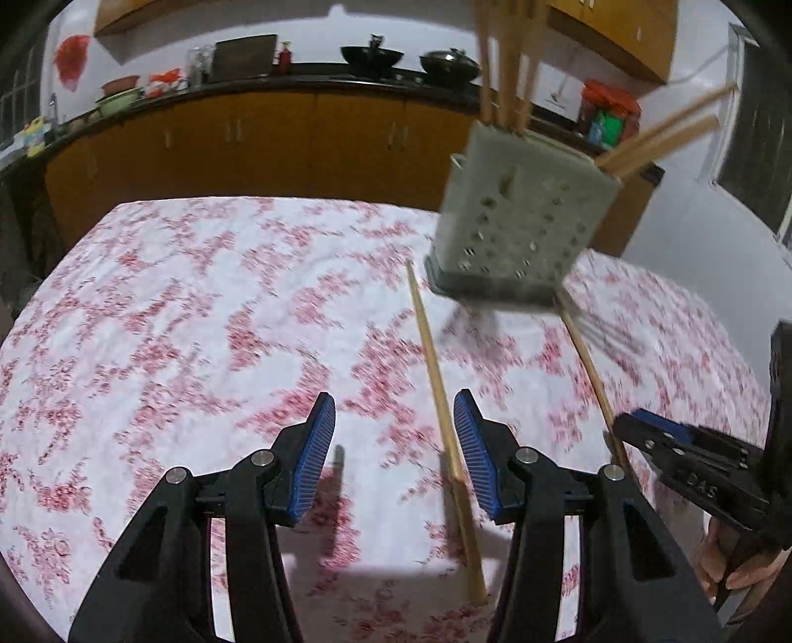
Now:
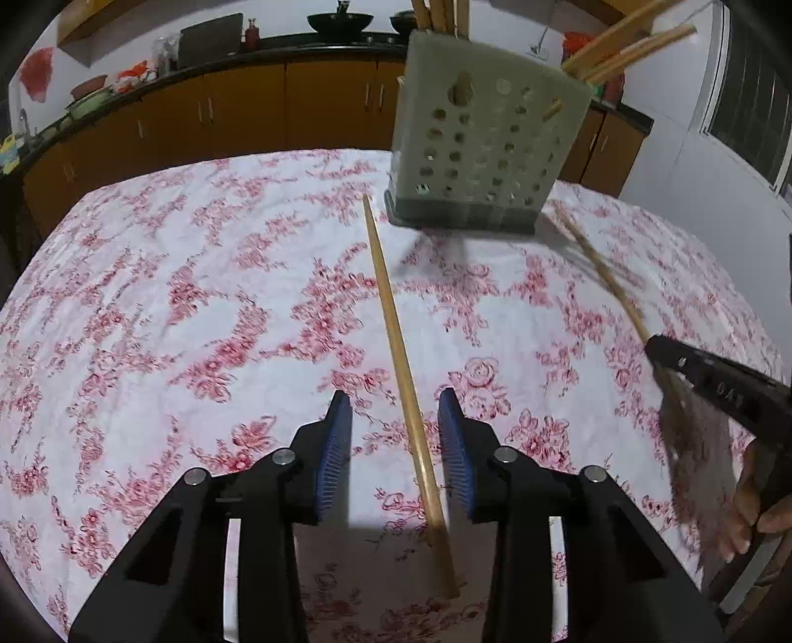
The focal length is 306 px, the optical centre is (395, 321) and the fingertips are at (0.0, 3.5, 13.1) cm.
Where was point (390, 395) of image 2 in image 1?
[437, 448]
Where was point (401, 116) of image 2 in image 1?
[453, 198]
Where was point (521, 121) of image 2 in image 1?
[555, 211]
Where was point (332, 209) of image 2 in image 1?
[379, 271]
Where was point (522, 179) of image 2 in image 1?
[549, 260]
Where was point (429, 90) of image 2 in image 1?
[483, 181]
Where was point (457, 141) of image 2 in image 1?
[499, 226]
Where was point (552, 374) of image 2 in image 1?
[561, 434]
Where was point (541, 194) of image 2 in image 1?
[562, 271]
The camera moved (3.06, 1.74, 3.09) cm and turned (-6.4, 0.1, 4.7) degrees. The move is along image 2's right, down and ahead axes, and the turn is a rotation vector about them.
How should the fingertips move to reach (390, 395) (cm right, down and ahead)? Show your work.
Same point in image 1: (437, 448)
Lens distortion: too large to triangulate
Estimated depth ≈ 13.7 cm
Right of the camera = (x - centre x) · depth / focal length = (390 - 395) · 13.7 / 306 = -0.2 cm
Down from the camera = (y - centre y) · depth / focal length = (395 - 321) · 13.7 / 306 = 3.3 cm
From the fingertips = (right, down, depth) - fingertips = (-0.2, 3.3, 13.7) - (0.0, 3.5, 13.1) = (-0.2, -0.2, 0.6) cm
Between the fingers? maybe
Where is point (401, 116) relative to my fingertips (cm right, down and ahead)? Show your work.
Same point in image 1: (453, 198)
Lens distortion: too large to triangulate
Estimated depth ≈ 17.1 cm
Right of the camera ≈ 0.4 cm
Down from the camera ≈ -13.6 cm
From the fingertips = (right, down, depth) - fingertips = (0.4, -13.6, 17.1) - (0.0, 3.5, 13.1) = (0.4, -17.1, 4.0) cm
Between the fingers? no
